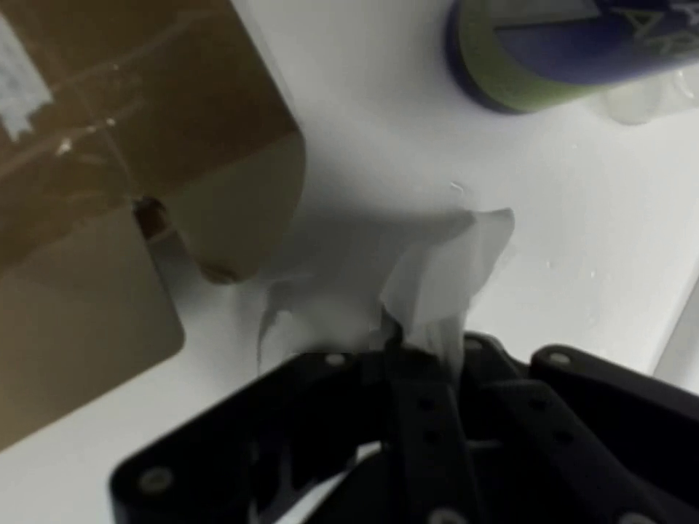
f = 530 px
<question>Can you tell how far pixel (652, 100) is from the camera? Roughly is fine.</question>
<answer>about 202 mm</answer>
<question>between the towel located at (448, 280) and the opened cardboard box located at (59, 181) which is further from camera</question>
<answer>the towel</answer>
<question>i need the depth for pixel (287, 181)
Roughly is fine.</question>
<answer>about 135 mm</answer>
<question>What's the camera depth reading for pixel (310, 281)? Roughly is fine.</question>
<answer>about 191 mm</answer>
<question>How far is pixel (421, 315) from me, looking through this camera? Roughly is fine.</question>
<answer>about 143 mm</answer>
